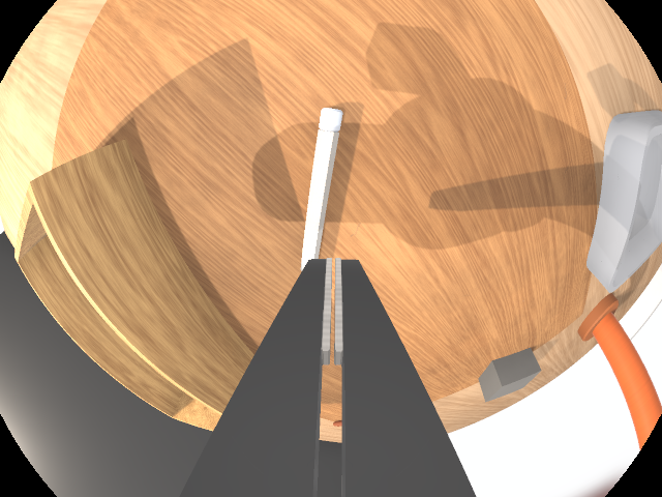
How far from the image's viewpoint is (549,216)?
4.14 inches

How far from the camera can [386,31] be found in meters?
0.065

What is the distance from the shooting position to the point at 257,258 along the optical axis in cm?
13.2

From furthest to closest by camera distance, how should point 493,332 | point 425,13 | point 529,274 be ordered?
point 493,332 > point 529,274 > point 425,13

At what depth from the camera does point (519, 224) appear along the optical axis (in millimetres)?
111

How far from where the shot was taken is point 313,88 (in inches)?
3.21

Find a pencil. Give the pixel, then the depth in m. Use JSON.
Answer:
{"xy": [321, 181], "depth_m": 0.097}

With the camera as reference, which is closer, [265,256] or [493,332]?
[265,256]

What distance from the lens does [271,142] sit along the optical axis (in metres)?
0.095

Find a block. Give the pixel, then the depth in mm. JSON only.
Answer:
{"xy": [509, 374], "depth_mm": 183}

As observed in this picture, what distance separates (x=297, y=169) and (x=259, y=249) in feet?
0.171

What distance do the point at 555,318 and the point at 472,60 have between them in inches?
10.99

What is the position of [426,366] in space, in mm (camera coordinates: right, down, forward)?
(98, 120, 201)

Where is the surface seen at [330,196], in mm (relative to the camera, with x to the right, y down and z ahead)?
(0, -25, 109)

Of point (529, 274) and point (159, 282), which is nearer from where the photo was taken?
point (159, 282)

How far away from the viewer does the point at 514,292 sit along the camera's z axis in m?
0.143

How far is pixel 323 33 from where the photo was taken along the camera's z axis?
0.067 m

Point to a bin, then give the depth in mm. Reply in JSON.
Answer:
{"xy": [127, 287], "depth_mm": 87}

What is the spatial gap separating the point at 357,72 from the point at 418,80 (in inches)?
1.06

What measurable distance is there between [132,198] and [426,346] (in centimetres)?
24.5
